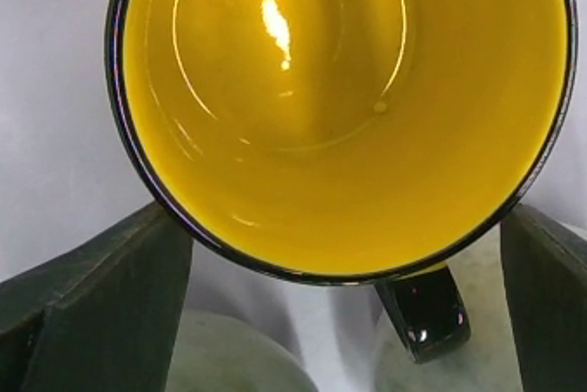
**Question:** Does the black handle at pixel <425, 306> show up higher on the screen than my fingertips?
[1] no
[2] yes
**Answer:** 1

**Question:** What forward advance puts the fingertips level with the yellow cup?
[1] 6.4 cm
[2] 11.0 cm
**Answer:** 1

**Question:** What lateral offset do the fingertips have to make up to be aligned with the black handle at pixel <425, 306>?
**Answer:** 1.9 cm right.

